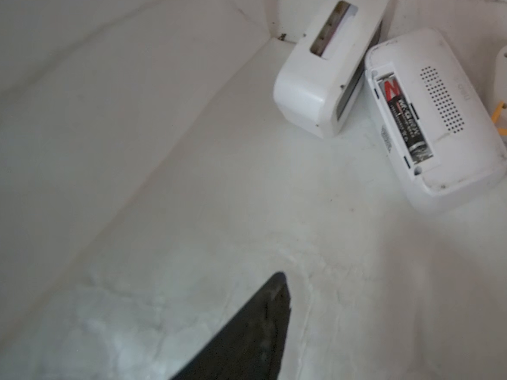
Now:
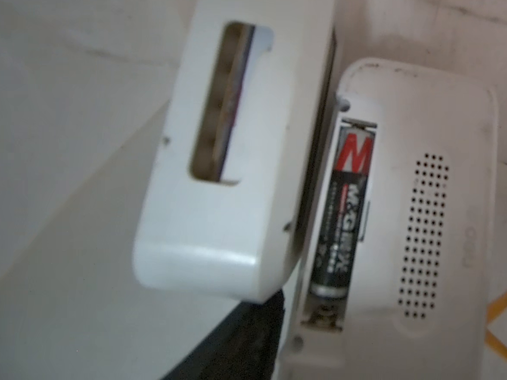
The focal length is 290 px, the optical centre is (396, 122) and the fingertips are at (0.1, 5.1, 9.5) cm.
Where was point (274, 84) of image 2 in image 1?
[352, 28]
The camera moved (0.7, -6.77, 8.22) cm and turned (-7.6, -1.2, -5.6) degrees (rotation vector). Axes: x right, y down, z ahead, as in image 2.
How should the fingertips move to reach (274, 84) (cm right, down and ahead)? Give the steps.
In image 1: (352, 28)
Lens distortion: small, but non-square pixels can throw off triangulation
Depth by eye ≈ 7.5 cm
Right of the camera = (x - centre x) · depth / focal length = (274 - 396) · 7.5 / 290 = -3.2 cm
Down from the camera = (y - centre y) · depth / focal length = (84 - 122) · 7.5 / 290 = -1.0 cm
From the fingertips = (right, down, depth) - fingertips = (-3.2, -1.0, 7.5) - (0.1, 5.1, 9.5) = (-3.3, -6.1, -2.0) cm
If I closed now, would that point be between the fingertips? no
